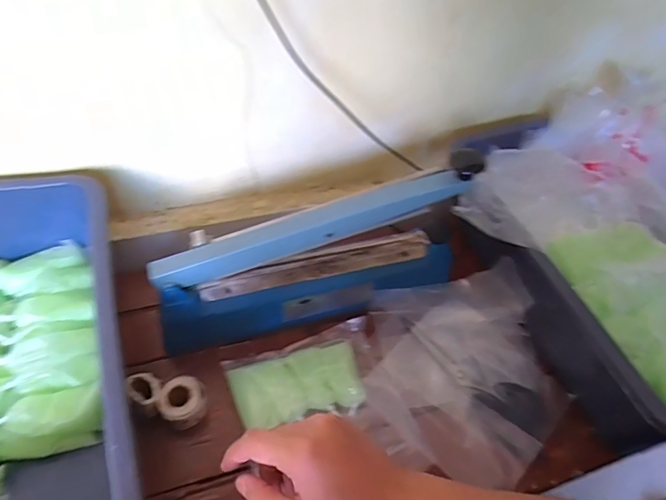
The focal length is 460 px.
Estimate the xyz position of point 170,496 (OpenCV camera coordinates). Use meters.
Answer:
(-0.164, 0.249, 0.468)

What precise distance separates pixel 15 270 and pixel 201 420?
1.003 ft

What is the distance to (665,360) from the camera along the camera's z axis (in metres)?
0.440

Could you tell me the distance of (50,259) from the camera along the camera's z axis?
0.595 metres

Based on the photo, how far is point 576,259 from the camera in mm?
571

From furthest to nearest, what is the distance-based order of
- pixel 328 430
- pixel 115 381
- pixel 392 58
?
1. pixel 392 58
2. pixel 115 381
3. pixel 328 430

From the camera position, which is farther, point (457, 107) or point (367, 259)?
point (457, 107)

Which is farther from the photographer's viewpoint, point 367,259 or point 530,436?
point 367,259

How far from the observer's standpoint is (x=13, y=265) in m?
0.583

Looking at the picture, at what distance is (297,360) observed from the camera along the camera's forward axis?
564 mm

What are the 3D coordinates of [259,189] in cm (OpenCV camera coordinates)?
(-11.1, -9.2, 70.6)

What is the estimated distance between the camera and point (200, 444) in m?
0.510

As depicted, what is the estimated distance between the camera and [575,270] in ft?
1.867

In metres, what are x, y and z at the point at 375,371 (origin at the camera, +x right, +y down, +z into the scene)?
(0.053, 0.151, 0.578)

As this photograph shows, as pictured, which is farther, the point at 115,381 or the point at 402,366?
the point at 402,366

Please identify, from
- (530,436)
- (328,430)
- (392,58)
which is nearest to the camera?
(328,430)

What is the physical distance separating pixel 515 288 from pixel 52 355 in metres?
0.563

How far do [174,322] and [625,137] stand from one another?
2.411 ft

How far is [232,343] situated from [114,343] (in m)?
0.188

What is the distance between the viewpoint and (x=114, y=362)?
0.414 m

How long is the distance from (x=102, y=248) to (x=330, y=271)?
26.4cm

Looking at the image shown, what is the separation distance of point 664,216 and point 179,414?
66.9 cm

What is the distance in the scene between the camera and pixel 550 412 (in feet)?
1.829
